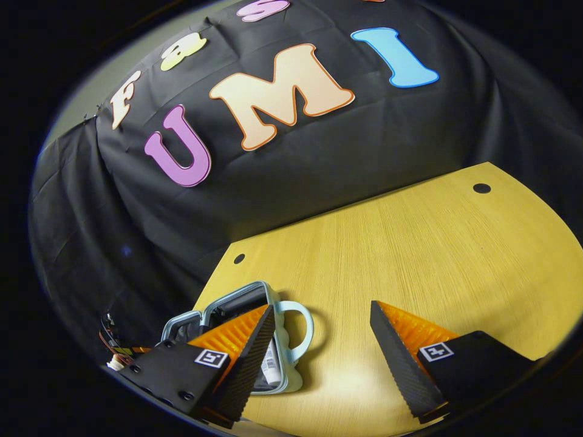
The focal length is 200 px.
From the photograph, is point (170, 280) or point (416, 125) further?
point (170, 280)

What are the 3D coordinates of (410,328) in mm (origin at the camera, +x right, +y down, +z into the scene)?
(72, 79, 86)

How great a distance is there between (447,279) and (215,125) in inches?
29.72

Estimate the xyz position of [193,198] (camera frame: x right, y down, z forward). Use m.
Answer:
(-0.381, -0.087, 0.678)

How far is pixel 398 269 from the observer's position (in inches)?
13.78

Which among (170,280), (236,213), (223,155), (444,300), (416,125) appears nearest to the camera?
(444,300)

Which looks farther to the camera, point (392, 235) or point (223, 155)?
point (223, 155)

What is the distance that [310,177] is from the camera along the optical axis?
57.6cm

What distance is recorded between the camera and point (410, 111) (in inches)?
15.44

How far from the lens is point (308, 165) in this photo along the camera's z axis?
554 mm

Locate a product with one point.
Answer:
(272, 370)

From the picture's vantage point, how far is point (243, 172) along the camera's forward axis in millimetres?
594

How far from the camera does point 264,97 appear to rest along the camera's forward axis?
0.452 metres

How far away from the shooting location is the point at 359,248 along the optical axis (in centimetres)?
46.1

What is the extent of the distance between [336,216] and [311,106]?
40.0 cm

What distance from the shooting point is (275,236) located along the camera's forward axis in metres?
0.716

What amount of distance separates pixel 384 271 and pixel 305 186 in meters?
0.369

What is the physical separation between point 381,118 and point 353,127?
9.0cm
